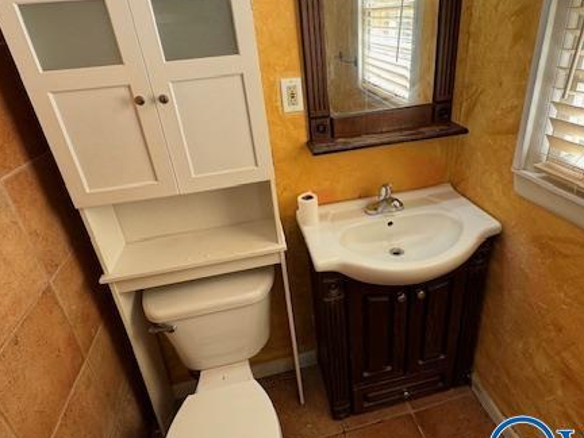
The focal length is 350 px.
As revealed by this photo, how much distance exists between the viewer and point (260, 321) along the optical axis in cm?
137

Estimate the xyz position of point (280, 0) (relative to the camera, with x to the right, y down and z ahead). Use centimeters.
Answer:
(-3, -70, 106)

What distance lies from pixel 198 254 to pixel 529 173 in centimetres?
109

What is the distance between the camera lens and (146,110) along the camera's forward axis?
96 centimetres

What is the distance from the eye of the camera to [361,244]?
1353mm

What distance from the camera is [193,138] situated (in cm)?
103

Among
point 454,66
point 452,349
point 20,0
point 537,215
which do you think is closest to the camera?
point 20,0

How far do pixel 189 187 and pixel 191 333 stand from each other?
541 millimetres

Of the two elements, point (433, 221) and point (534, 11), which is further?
point (433, 221)

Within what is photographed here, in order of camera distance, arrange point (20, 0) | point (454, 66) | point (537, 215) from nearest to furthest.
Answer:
point (20, 0) < point (537, 215) < point (454, 66)

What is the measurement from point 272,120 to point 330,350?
865 millimetres

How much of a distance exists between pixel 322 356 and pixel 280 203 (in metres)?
0.68

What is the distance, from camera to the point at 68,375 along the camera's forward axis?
1.09 meters

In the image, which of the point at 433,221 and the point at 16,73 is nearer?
the point at 16,73

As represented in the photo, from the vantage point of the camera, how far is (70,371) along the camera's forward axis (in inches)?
43.5

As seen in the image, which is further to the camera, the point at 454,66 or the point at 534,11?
the point at 454,66

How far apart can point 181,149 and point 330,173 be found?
580 mm

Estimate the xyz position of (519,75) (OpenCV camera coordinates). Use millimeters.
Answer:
(683, -432, 964)

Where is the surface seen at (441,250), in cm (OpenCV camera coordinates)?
(55, 11, 126)

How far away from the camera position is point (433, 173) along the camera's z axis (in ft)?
4.78

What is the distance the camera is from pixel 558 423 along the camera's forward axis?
3.66ft

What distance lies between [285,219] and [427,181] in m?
0.63

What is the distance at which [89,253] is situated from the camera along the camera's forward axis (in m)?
1.28
